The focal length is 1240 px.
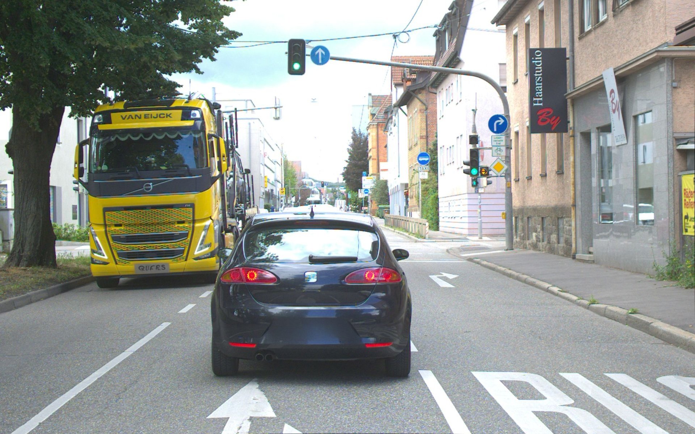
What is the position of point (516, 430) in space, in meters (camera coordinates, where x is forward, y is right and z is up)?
(8.54, 1.18, -1.49)

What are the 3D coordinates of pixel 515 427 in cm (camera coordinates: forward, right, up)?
(861, 118, -148)

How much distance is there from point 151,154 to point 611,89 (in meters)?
9.78

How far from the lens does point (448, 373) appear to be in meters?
11.4

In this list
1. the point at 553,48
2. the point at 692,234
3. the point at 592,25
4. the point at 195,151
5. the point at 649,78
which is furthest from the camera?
the point at 553,48

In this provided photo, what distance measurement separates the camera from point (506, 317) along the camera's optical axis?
17342mm

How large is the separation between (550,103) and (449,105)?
3515cm

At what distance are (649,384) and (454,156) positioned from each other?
51.5 m

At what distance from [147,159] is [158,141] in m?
1.92

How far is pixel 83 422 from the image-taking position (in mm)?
8873

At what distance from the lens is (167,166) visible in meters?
23.9

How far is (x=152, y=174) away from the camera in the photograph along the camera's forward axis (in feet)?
78.6

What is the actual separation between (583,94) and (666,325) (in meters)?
14.0

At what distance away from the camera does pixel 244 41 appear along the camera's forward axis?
26.7m

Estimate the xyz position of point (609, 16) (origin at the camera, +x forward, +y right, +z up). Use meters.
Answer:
(26.77, 5.69, 4.22)

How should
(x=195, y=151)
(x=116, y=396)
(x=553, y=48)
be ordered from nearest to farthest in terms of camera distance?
(x=116, y=396)
(x=195, y=151)
(x=553, y=48)

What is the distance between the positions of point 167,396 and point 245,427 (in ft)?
5.18

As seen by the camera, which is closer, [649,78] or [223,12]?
[649,78]

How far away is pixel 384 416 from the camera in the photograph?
29.3 feet

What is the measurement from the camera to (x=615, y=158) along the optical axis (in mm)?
26912

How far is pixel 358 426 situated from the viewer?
340 inches

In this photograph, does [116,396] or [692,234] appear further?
[692,234]

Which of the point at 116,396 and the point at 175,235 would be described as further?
the point at 175,235
